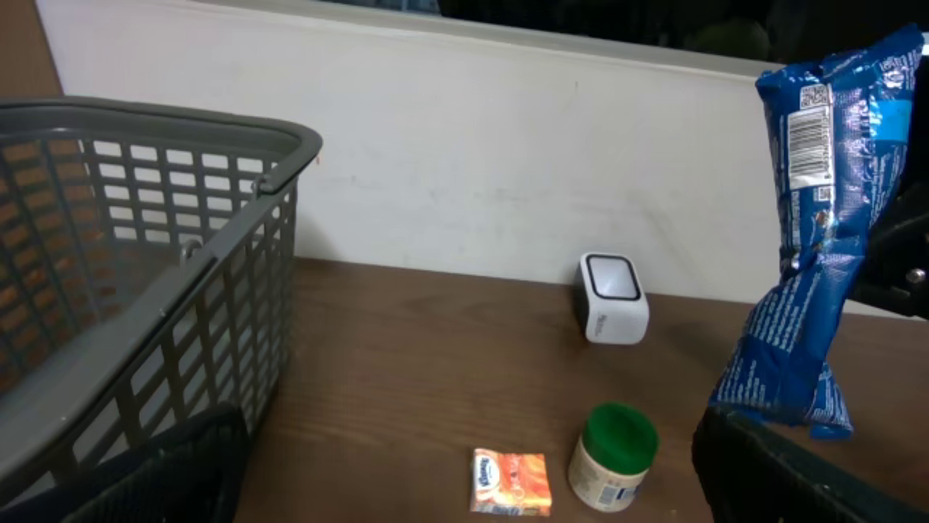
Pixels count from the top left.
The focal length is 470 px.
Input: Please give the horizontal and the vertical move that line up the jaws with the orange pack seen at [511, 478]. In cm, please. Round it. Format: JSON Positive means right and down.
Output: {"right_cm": 4, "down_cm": 30}
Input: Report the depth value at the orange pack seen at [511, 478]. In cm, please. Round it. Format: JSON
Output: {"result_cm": 44}
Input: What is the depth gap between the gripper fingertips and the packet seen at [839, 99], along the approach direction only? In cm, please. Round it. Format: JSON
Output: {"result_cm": 16}
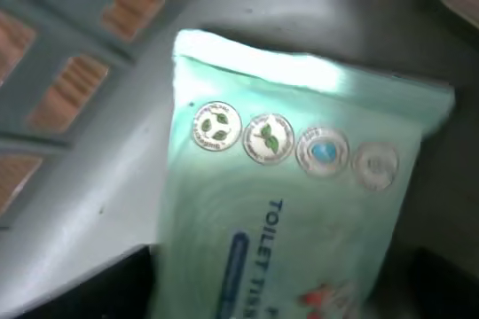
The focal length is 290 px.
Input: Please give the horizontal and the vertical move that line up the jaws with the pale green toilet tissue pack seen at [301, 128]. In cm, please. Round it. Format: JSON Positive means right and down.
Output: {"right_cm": 1, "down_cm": -4}
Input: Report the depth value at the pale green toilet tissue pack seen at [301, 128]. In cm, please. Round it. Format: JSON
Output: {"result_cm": 9}
